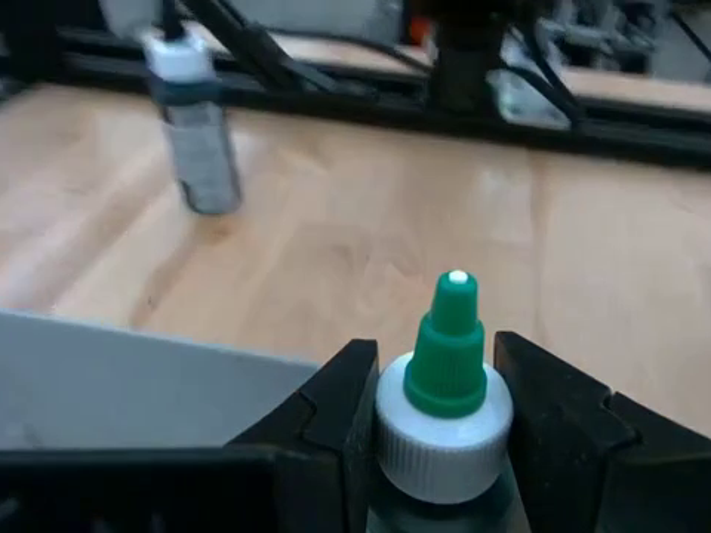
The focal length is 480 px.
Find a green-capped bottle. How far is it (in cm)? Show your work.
Pixel: (446, 388)
Edges: (444, 274), (444, 504)
Size in pixels = 504 - 274 = 230 px
Actual size ≈ 4.1 cm
Depth = focal length · actual size / size in pixels = 480 · 4.1 / 230 = 8.6 cm
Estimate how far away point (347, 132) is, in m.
0.372
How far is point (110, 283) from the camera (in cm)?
24.4
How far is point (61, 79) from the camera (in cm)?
40.8
